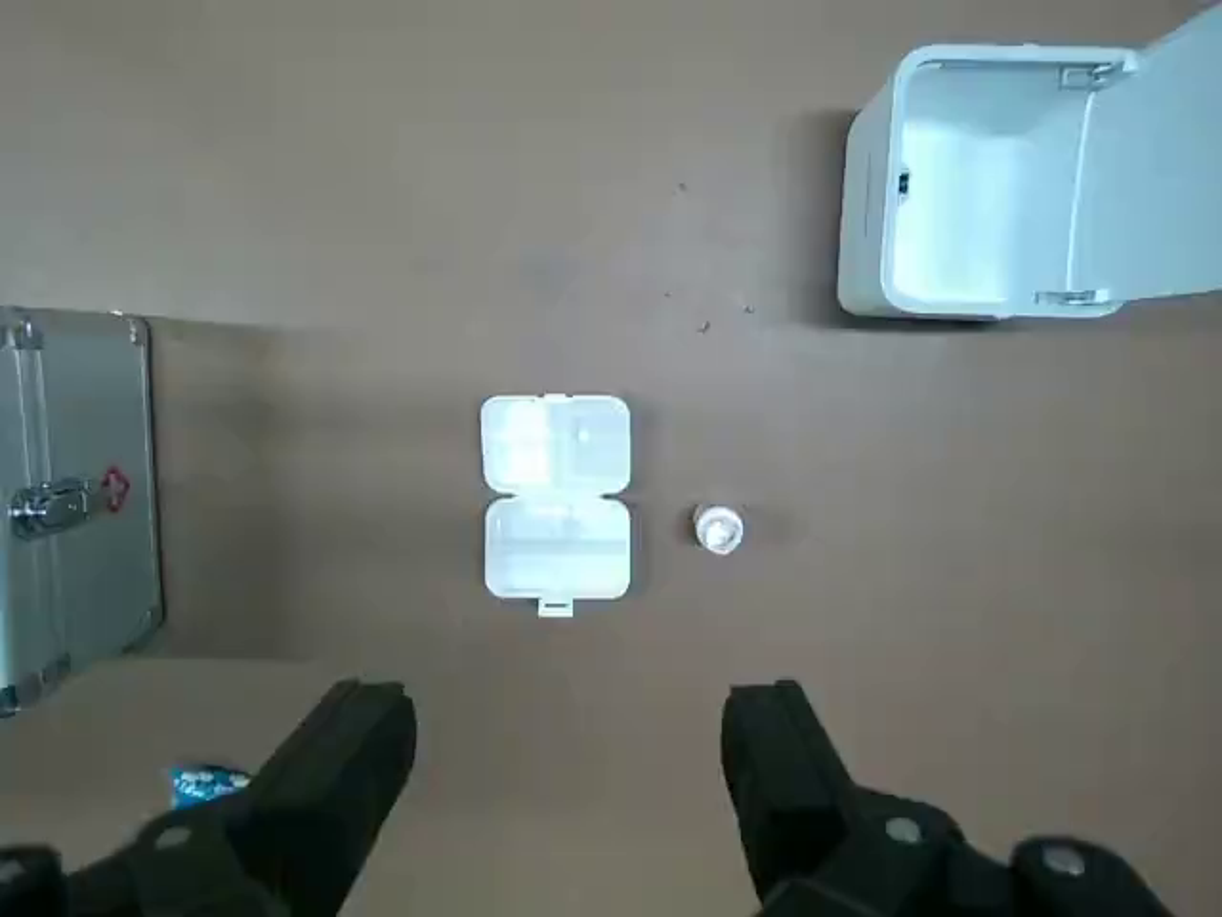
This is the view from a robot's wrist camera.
Input: Not the length, the width: how wide is the small white medicine bottle (mm)?
Output: 36
Input: What distance is there between the small white medicine bottle at x=720, y=533 and the white hinged medicine box at x=556, y=501 (mm)?
Output: 126
Input: What's the depth of the white hinged medicine box in this frame (mm)?
Output: 562
